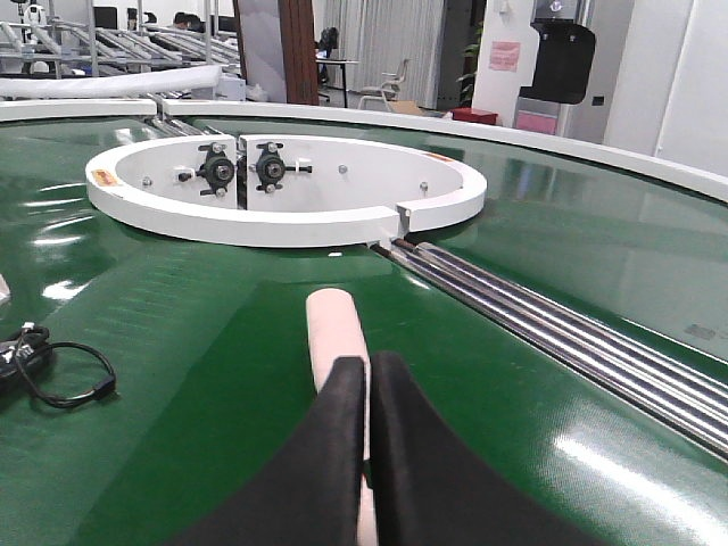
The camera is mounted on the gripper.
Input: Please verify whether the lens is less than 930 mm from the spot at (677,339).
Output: Yep.
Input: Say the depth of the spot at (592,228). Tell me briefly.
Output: The camera sees the spot at (592,228) at a depth of 879 mm.
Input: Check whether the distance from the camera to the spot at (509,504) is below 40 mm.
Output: Nope.
